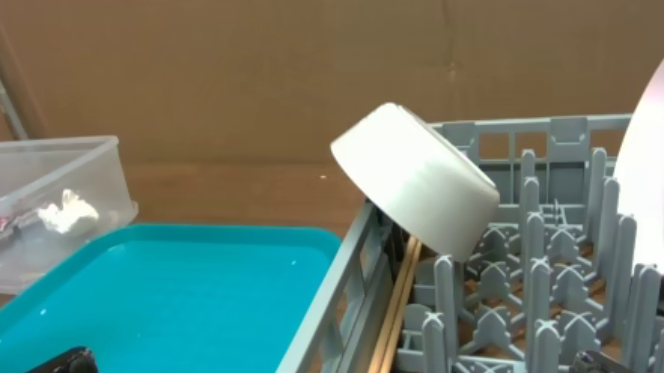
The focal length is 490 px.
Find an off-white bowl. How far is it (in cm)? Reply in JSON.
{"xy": [414, 176], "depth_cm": 27.3}
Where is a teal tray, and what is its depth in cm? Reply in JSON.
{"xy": [140, 319], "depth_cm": 43.0}
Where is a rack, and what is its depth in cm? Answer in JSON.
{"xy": [306, 364], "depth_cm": 22.6}
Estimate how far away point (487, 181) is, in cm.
29.9
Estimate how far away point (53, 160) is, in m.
0.605
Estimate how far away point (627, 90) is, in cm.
52.1
